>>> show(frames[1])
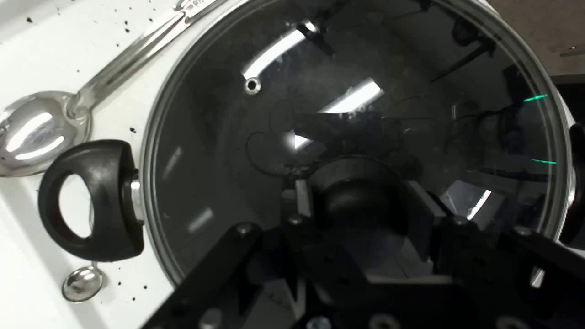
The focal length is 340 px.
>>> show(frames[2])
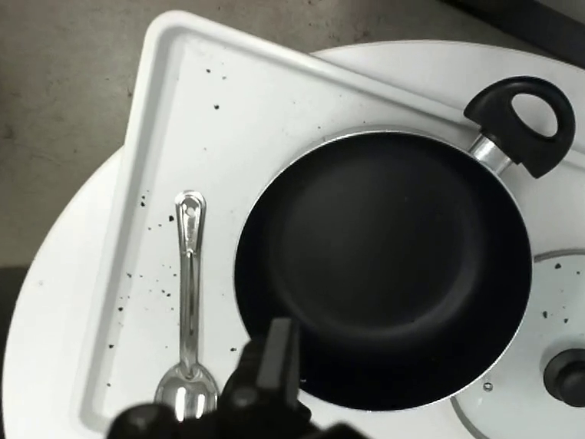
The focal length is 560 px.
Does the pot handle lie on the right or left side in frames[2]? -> right
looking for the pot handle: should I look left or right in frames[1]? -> left
